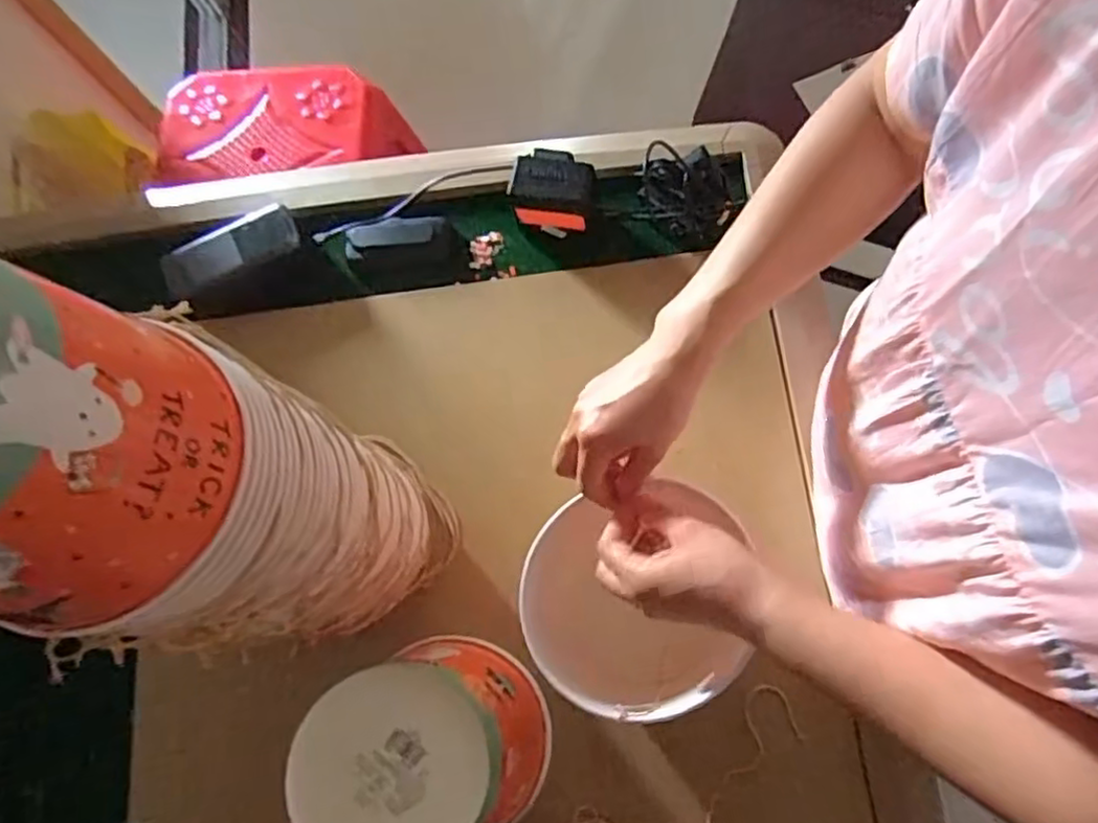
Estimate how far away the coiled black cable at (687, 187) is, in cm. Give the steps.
Edge pixels: (703, 145), (702, 246)
Actual size ≈ 9.5 cm
Size in the image = √((703 − 702)² + (246 − 145)²) = 101 px
Focal length ≈ 710 px
Depth = focal length × actual size / size in the image = 710 × 9.5 / 101 = 66.8 cm
